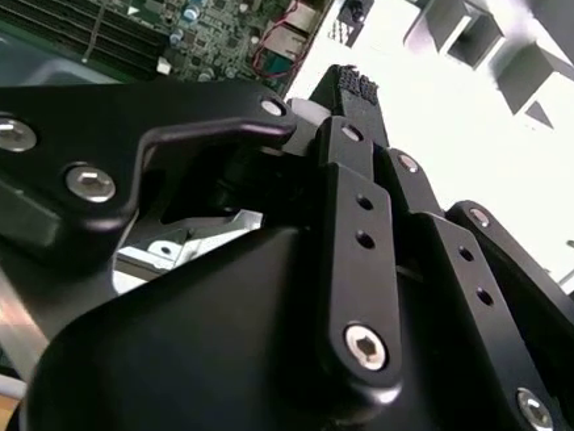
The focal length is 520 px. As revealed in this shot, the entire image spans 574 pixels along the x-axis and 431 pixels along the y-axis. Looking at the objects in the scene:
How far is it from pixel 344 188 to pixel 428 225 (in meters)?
0.02

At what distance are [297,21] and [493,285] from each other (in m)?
0.24

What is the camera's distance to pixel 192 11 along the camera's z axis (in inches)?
12.66

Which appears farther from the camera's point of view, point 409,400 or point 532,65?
point 532,65

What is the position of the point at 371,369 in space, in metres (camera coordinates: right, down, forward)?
(0.011, 0.020, 0.067)

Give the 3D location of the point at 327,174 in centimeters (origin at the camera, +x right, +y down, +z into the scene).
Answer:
(0.8, -0.8, 10.4)

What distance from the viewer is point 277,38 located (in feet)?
1.00

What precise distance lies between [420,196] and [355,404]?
0.07 meters

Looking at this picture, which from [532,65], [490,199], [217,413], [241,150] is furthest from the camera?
[490,199]

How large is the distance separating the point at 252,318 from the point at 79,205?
2.9cm

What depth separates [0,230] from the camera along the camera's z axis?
0.07m

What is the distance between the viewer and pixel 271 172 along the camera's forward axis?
0.387 feet

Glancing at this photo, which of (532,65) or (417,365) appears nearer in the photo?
(417,365)

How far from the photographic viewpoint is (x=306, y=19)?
11.73 inches

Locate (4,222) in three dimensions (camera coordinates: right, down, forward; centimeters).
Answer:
(-3.9, 0.1, 7.3)

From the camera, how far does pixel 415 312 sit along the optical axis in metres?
0.10

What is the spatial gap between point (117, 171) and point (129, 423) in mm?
38

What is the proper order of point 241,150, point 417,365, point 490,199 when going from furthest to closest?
point 490,199
point 241,150
point 417,365

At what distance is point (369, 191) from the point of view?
0.11m

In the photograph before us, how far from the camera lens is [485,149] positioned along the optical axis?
0.40 meters

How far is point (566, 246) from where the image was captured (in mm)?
464

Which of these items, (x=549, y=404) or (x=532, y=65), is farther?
(x=532, y=65)

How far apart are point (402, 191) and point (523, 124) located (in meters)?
0.31
